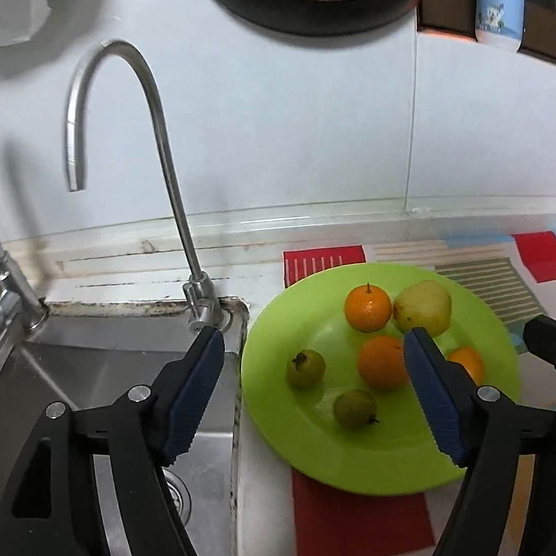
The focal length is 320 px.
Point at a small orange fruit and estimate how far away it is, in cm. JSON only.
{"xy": [367, 307], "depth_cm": 24.8}
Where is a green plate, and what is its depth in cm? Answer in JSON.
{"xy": [392, 456], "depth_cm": 16.6}
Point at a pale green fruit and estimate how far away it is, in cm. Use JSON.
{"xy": [424, 305], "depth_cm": 23.2}
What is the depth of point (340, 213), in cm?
35.0
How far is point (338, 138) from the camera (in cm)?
30.4
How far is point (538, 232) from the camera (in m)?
0.361
